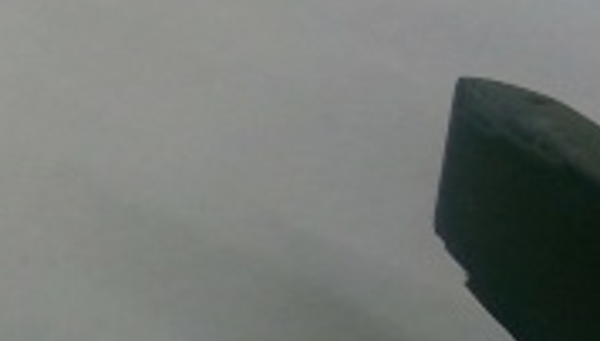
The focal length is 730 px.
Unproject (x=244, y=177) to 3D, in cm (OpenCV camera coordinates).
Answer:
(-1.1, 0.1, 14.0)

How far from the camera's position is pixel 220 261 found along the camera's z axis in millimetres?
133

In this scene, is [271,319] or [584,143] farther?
[271,319]

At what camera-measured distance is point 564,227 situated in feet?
0.288

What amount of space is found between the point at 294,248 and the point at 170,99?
3.9cm

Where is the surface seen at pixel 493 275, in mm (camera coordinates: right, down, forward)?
(23, 13, 99)

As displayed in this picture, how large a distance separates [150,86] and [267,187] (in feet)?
0.105

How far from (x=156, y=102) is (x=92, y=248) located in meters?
0.032

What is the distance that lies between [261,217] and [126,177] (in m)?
0.027

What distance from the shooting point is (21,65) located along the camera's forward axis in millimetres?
144

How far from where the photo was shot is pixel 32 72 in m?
0.144

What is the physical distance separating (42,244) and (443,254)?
0.072m

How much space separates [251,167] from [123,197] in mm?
25

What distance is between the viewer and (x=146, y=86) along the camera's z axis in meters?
0.146

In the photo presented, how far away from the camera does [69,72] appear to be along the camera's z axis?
145mm

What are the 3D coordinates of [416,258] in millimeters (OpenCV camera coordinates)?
(19, 15, 138)

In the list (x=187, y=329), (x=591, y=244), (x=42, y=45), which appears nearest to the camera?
(x=591, y=244)

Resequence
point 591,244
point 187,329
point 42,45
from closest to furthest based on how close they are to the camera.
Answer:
point 591,244 < point 187,329 < point 42,45

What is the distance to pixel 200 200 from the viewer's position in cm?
13.7

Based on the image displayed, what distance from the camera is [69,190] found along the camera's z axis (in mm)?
134

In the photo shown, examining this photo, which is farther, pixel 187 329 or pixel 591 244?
pixel 187 329

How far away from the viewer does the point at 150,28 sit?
152mm
